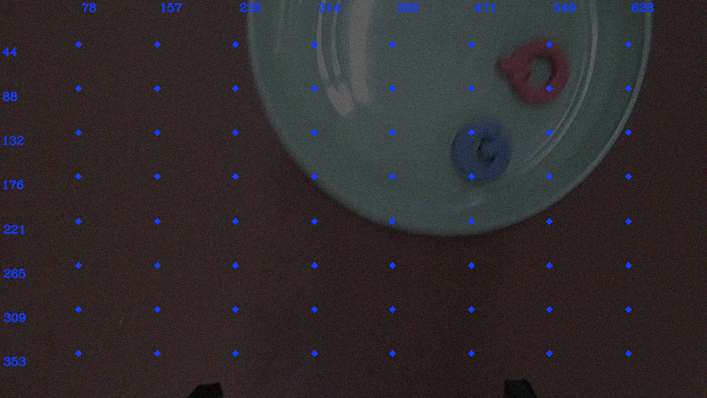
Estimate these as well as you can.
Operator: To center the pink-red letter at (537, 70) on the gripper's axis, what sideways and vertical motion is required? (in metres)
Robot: 0.088 m to the right, 0.127 m up
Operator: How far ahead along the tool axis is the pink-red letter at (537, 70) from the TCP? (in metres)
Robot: 0.107 m
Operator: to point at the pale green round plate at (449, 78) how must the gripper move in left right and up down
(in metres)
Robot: 0.041 m to the right, 0.123 m up
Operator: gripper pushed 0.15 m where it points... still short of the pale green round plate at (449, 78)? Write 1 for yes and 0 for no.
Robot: 0
